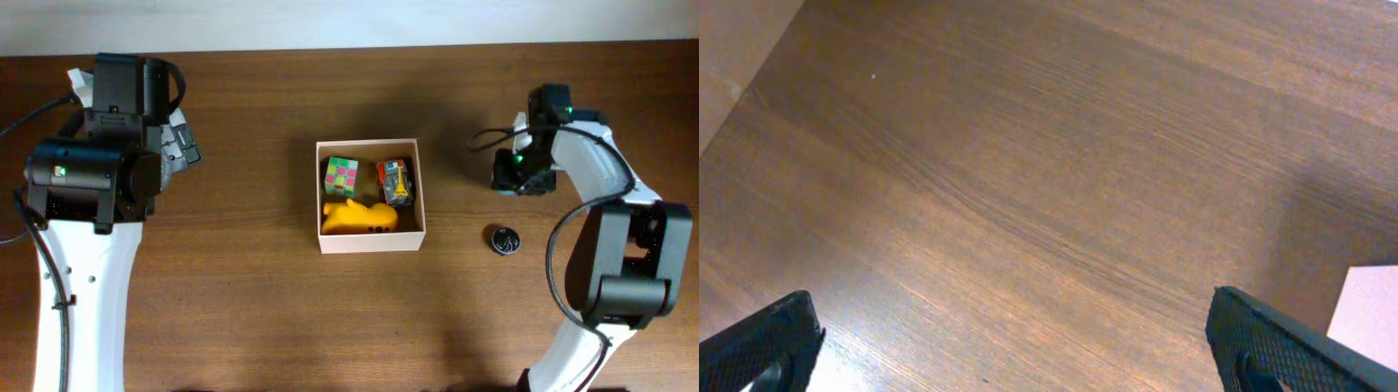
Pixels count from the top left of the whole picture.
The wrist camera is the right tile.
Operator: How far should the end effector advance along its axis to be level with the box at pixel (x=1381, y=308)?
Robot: 166 mm
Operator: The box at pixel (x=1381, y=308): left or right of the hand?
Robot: right
